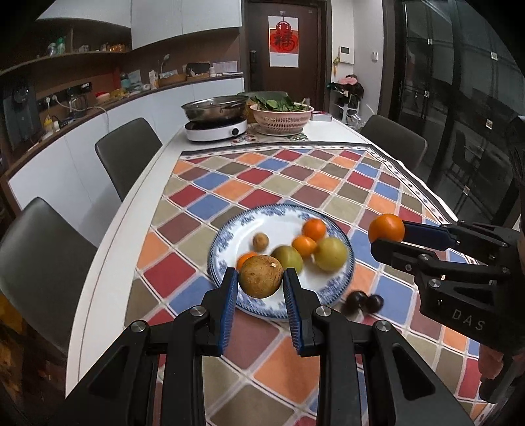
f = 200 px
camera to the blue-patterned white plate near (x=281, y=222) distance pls 35.4 cm.
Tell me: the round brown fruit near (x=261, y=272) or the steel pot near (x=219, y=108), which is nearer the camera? The round brown fruit.
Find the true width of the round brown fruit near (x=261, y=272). 2.5 cm.
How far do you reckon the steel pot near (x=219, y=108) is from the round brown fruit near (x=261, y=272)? 65.5 cm.
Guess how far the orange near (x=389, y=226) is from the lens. 13.2 cm.
